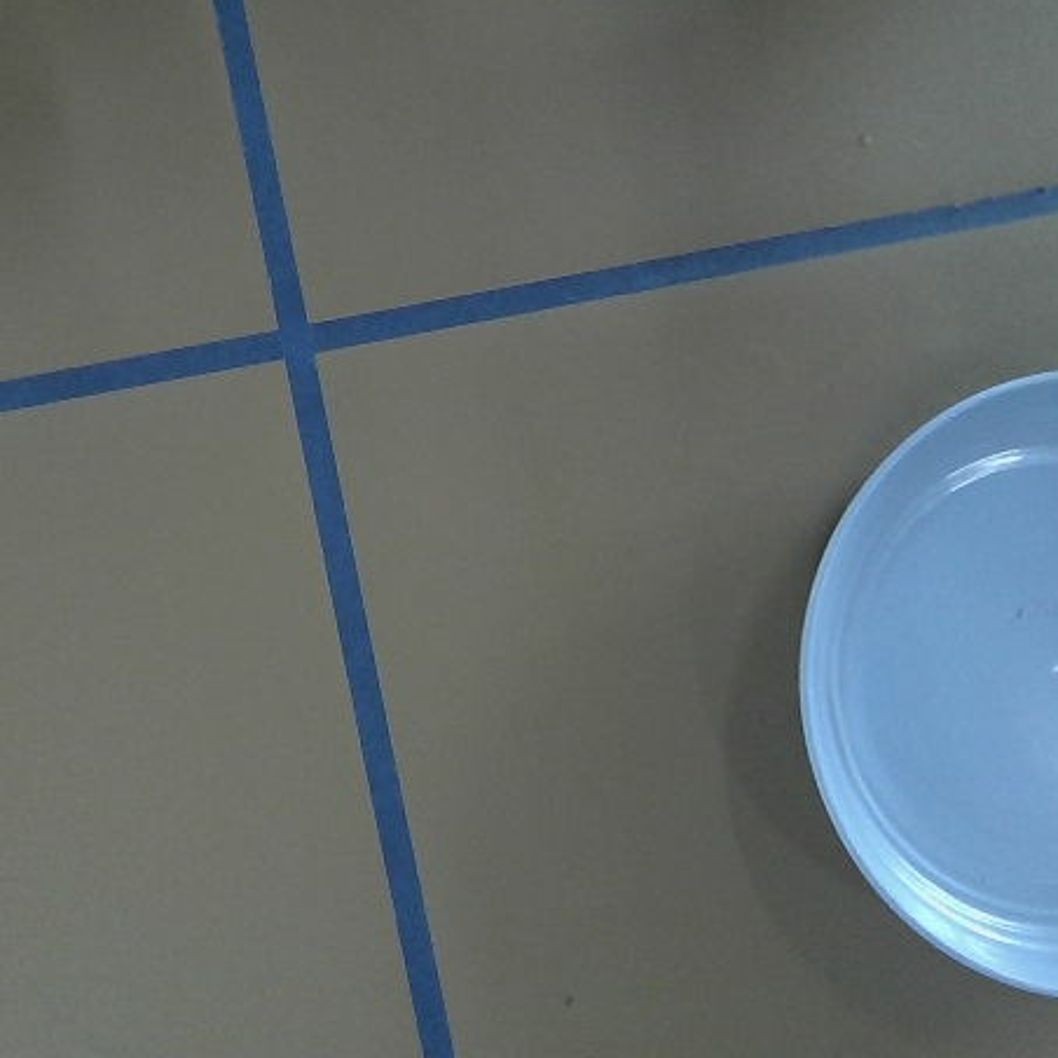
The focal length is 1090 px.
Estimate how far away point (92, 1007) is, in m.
0.346
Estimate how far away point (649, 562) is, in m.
0.364
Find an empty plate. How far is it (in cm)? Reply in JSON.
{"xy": [1014, 686], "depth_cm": 36.7}
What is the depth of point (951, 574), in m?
0.366
